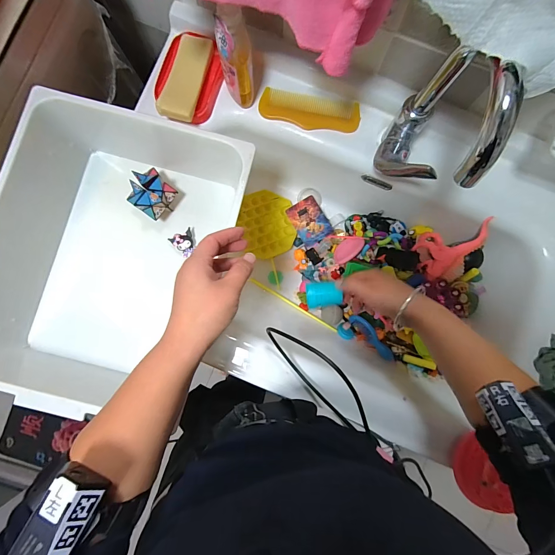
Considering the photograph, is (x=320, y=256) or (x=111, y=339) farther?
(x=320, y=256)

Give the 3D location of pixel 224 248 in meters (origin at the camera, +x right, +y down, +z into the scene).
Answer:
(-0.060, -0.032, 0.356)

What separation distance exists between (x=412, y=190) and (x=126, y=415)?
0.51 metres

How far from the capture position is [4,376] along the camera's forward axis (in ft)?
1.44

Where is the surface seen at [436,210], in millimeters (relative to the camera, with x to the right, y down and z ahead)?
(273, -115, 542)

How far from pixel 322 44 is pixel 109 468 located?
1.425ft

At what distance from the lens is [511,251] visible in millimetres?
519

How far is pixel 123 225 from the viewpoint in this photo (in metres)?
0.48

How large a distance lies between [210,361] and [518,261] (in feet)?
1.69

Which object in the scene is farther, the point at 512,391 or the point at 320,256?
the point at 320,256

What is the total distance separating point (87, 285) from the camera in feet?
1.55

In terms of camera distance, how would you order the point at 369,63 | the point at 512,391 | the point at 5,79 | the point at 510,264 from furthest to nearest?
the point at 510,264, the point at 369,63, the point at 5,79, the point at 512,391

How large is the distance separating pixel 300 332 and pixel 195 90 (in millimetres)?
426

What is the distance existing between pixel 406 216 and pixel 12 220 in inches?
23.82

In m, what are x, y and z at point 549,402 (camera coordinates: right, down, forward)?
(0.254, 0.117, 0.295)

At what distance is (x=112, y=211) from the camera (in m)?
0.48

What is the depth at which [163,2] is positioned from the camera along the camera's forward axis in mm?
541

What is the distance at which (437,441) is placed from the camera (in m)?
0.46

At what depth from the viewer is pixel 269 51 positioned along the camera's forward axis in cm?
50.1

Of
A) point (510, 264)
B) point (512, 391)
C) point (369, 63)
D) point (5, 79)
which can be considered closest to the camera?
point (512, 391)

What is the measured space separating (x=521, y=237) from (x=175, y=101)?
1.904 ft

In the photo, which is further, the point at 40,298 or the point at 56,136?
the point at 40,298

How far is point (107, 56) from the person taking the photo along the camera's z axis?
518mm
